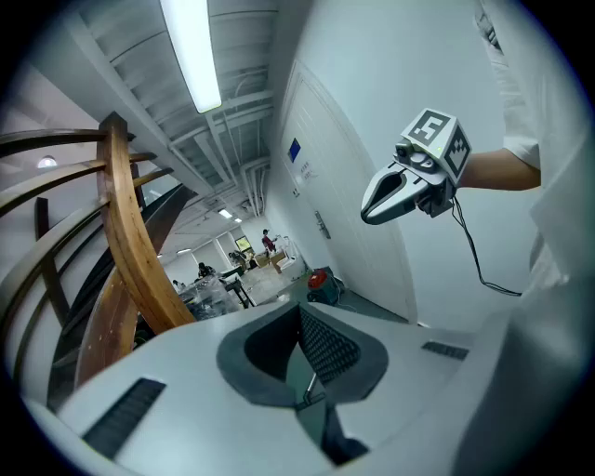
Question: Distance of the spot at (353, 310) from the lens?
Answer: It's roughly 141 cm from the lens.

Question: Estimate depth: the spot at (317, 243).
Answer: 209 cm, roughly.

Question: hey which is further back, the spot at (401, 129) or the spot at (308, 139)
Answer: The farther one is the spot at (308, 139).

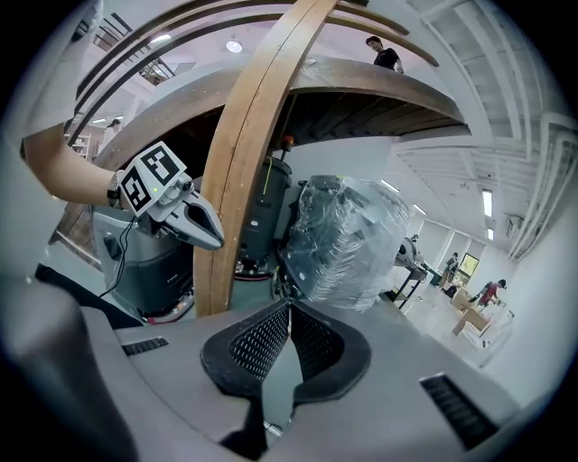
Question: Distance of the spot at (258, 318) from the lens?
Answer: It's roughly 7 cm from the lens.

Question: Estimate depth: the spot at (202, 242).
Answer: 20 cm, roughly.

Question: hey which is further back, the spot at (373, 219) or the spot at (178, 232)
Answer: The farther one is the spot at (373, 219).

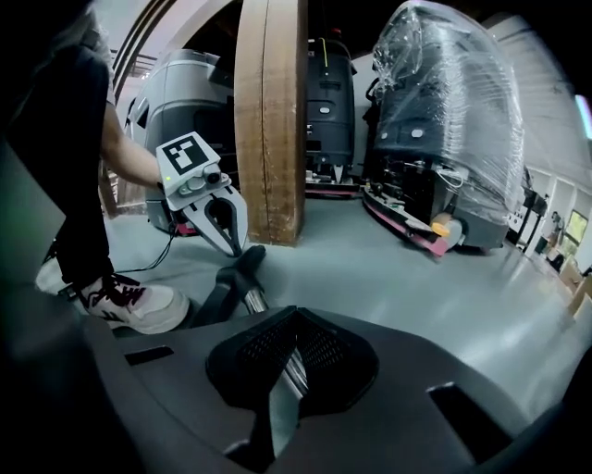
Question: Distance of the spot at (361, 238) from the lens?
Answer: It's roughly 47 cm from the lens.

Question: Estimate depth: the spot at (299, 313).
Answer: 10 cm, roughly.

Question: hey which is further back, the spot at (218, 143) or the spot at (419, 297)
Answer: The farther one is the spot at (218, 143).

